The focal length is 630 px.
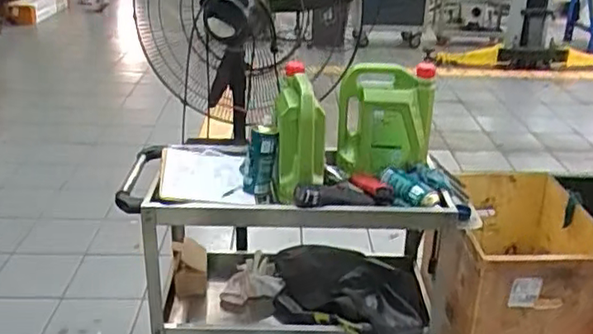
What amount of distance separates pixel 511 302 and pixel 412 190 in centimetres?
44.9

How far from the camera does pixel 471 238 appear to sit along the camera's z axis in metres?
1.657

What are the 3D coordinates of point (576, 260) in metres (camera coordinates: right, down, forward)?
(0.728, 0.244, 1.630)

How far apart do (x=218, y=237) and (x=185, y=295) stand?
67.6 cm

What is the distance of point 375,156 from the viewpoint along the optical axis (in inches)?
61.97

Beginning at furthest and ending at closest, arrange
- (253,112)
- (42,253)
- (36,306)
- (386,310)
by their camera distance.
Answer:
(42,253), (36,306), (253,112), (386,310)

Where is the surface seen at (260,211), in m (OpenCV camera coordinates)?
(-0.081, 0.100, 1.416)

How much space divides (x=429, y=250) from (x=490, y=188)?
1.746ft

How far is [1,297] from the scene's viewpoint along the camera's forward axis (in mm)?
2481

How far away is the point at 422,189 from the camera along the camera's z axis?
1493 millimetres

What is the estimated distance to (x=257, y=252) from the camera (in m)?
1.822

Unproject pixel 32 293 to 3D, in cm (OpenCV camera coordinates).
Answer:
(-104.7, 50.3, 248.3)

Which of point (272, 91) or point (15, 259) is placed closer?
point (272, 91)

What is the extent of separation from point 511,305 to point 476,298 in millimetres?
91

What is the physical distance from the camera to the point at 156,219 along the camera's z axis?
1.344 meters

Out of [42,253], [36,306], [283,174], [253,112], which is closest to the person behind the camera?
[283,174]

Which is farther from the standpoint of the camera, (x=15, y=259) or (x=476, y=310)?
(x=15, y=259)

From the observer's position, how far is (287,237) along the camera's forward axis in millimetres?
1950

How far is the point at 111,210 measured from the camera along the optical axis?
2809 millimetres

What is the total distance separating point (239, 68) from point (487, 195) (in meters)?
0.968

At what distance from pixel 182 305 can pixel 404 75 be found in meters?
0.811

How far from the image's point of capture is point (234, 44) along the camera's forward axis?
1.694m
